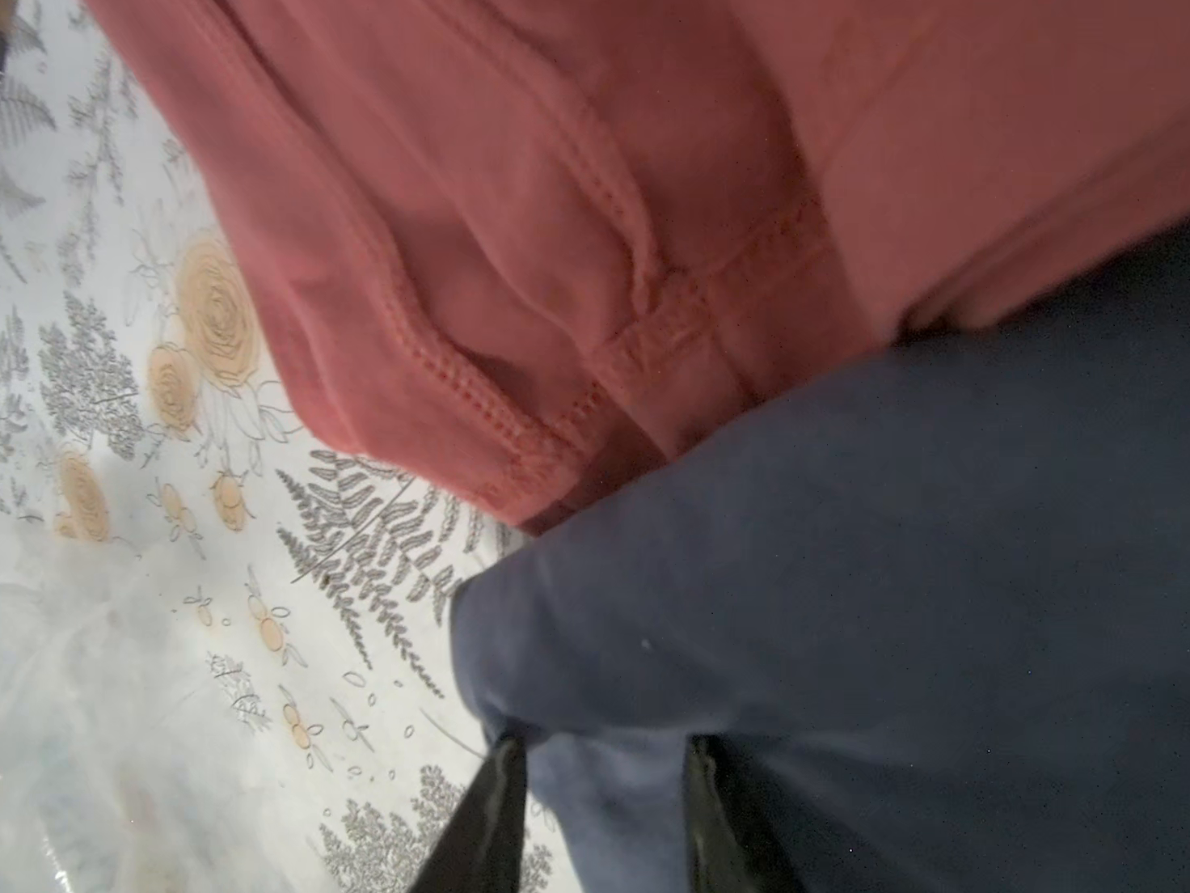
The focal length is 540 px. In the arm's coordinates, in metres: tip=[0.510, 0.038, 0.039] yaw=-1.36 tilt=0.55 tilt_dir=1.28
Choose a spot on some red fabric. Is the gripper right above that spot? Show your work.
Red fabric: at (587, 199)
Spot straight below the gripper: (657, 687)
Gap right in the image ≈ 0.001 m
Gap up in the image ≈ 0.084 m
Image right, in the arm's axes = (cos(yaw), sin(yaw)) = (cos(-1.36), sin(-1.36)) = (0.209, -0.978)
Image up, in the arm's axes = (-sin(yaw), cos(yaw)) = (0.978, 0.209)
Move = gap right × image right + gap up × image up = 0.001 × (0.209, -0.978) + 0.084 × (0.978, 0.209) = (0.082, 0.017) m
Goal = tip + move = (0.510, 0.038) + (0.082, 0.017) = (0.592, 0.055) m
Length of the move = √(0.082² + 0.017²) = 0.084 m
Lined up (within 0.02 m)? 0.084 ≥ 0.02, so no
